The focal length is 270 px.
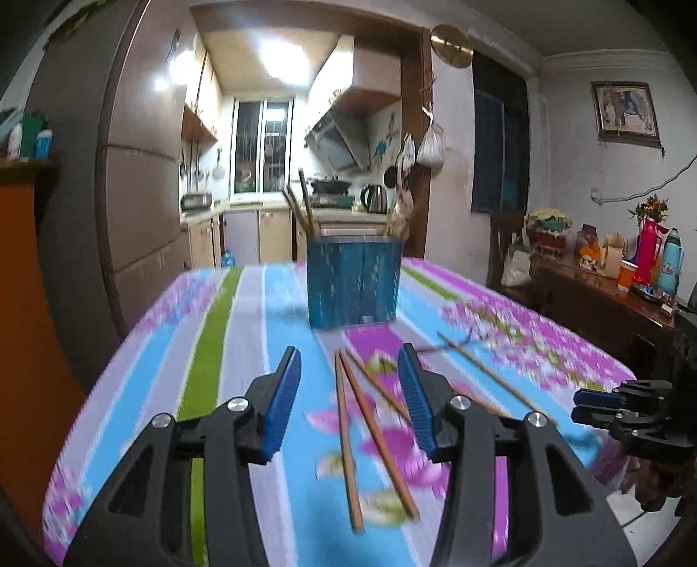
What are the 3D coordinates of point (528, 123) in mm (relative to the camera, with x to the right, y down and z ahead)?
(1567, -1451, 1617)

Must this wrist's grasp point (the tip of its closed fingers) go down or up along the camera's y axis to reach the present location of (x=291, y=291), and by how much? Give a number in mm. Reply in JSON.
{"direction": "up", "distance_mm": 30}

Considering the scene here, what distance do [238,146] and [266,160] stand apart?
43.1cm

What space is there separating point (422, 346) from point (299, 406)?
19.5 cm

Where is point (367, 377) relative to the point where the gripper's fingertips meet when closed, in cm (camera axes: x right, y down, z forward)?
(2.0, 6.7, 16.9)

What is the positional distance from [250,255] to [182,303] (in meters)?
2.573

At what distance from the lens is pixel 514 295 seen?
1549 millimetres

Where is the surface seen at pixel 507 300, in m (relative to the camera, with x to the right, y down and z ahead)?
(0.358, 0.026, 0.531)

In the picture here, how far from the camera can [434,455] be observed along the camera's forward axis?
61 millimetres

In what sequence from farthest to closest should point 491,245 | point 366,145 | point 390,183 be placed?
1. point 366,145
2. point 491,245
3. point 390,183

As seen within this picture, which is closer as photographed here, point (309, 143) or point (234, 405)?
point (234, 405)

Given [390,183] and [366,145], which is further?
[366,145]

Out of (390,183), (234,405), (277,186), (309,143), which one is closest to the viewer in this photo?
(234,405)

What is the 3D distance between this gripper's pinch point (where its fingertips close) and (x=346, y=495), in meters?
0.122

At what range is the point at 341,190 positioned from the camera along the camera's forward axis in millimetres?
2145

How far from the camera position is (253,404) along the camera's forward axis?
7.9 cm

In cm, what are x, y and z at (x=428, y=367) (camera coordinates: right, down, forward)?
(9.9, 9.8, 31.8)

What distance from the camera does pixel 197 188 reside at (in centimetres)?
273.4

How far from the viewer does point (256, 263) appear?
293.8 cm

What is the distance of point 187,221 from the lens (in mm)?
1386

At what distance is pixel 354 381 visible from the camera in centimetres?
28.8

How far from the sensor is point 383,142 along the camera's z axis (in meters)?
1.852

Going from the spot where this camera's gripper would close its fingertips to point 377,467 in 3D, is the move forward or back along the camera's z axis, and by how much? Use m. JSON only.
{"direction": "forward", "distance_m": 0.052}

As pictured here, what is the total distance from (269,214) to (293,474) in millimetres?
2905

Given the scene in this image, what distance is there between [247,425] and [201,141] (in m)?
3.507

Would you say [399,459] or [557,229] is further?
[557,229]

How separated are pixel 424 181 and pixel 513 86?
146.5 cm
